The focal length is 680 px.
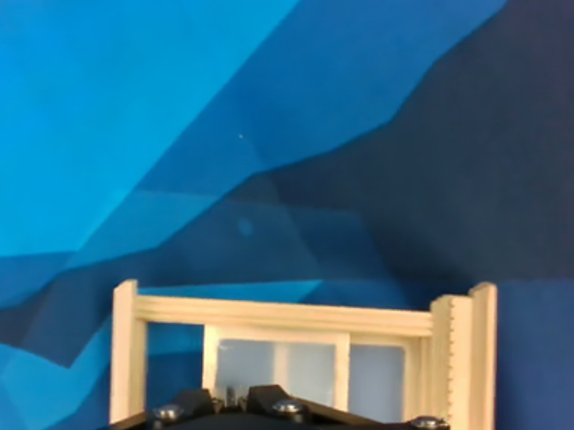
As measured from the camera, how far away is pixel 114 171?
285 mm

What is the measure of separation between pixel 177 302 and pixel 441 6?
0.539ft

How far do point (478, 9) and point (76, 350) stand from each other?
0.728 ft

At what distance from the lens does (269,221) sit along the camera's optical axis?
290 mm

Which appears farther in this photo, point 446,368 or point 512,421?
point 512,421

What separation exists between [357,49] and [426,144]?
49 mm

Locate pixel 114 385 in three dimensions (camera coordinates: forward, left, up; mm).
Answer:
(279, 72, -71)

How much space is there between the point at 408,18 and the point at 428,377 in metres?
0.148

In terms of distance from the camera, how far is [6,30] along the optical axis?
28.0 cm

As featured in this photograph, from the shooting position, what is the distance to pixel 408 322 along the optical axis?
283 millimetres

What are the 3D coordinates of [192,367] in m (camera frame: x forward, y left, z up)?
(0.291, 0.041, -0.066)

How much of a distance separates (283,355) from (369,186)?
0.080m

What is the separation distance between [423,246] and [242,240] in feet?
0.252

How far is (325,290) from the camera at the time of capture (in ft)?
0.959

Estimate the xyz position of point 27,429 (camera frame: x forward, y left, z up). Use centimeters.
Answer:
(28.9, 11.2, -9.3)

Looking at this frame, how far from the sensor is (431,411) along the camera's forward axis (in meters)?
0.283

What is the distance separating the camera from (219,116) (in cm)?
28.7

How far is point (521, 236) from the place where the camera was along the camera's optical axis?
0.971ft

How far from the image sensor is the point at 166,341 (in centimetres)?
29.0
